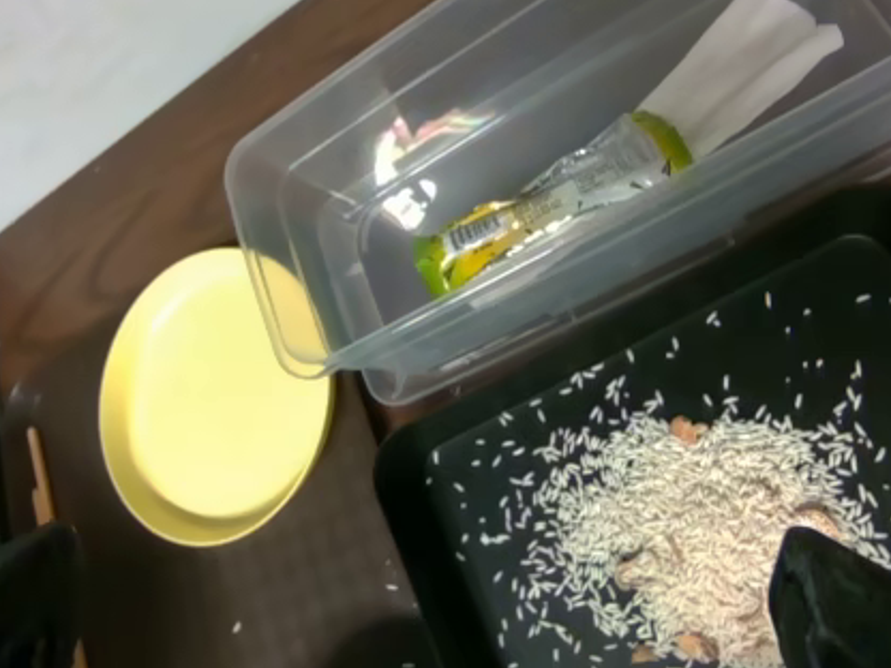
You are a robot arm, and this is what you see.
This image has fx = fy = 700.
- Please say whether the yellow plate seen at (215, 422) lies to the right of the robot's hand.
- no
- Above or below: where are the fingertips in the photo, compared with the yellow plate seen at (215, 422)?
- below
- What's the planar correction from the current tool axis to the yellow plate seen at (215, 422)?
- 13.4 cm to the left and 16.8 cm down
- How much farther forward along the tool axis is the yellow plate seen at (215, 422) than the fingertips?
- 31.1 cm
